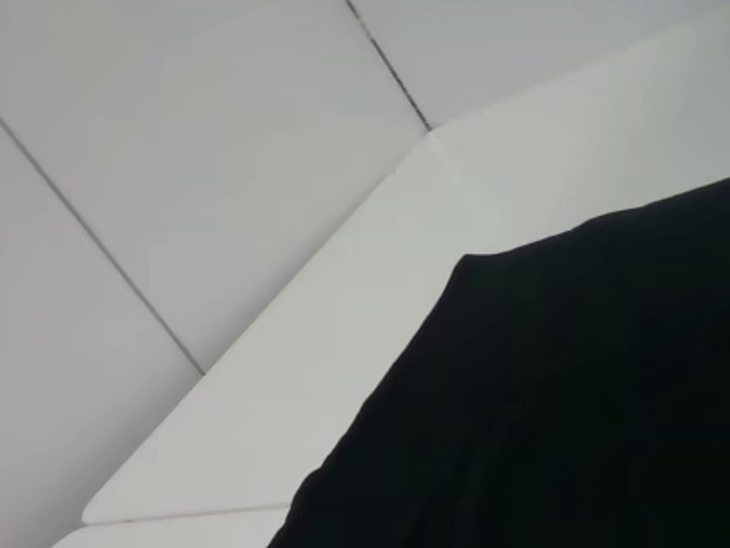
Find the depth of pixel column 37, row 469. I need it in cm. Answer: Roughly 86.8 cm from the viewpoint.
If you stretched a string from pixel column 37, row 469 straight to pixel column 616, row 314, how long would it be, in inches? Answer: It's about 19.3 in.
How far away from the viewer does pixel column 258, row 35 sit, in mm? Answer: The depth is 1063 mm.
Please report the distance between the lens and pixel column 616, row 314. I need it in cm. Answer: That's 60.1 cm.
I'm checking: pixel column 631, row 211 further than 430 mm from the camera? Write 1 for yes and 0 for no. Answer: 1
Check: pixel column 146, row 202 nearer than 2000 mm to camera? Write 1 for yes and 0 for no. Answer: 1
